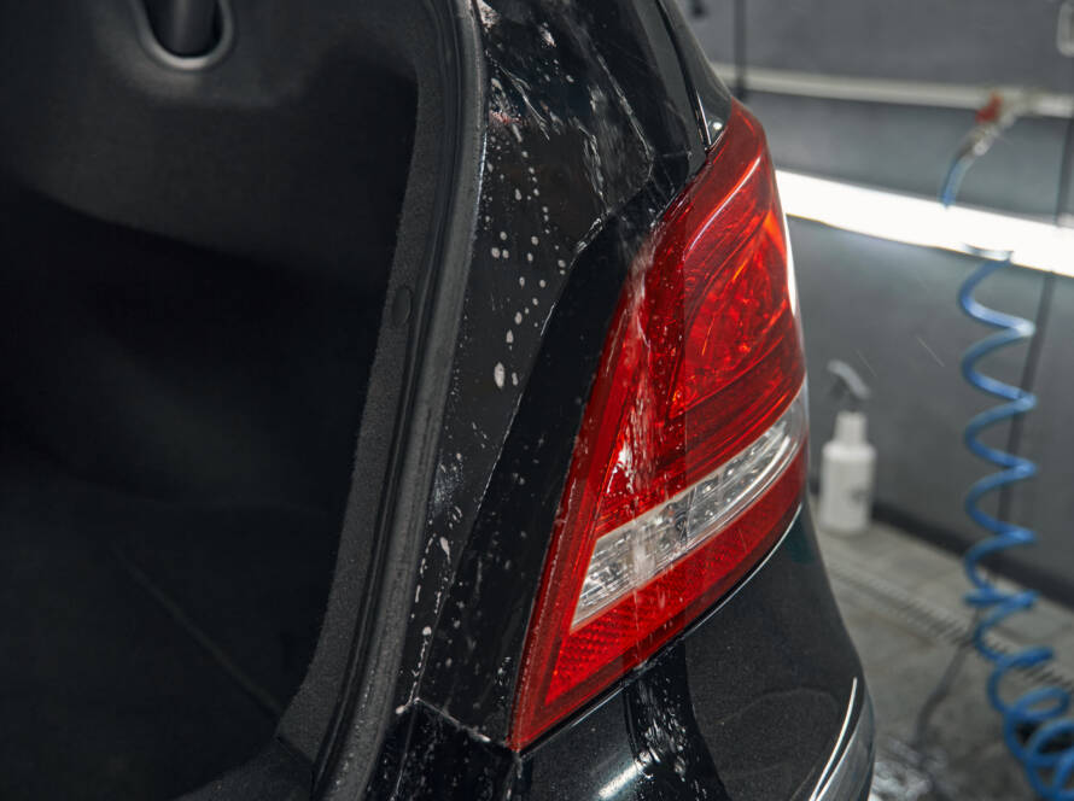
(1) For this photo, is the red tail light lens at (673, 439) or the white spray bottle closer to the camera?
Solution: red tail light lens
(2) Which is greater in size, the red tail light lens at (673, 439) or the white spray bottle?
Solution: red tail light lens
(3) Please work out how wide the white spray bottle is. Answer in feet.
Solution: 0.3
(4) I'm wondering how far the red tail light lens at (673, 439) is from the white spray bottle at (847, 460). Answer in feet.
Solution: 5.0
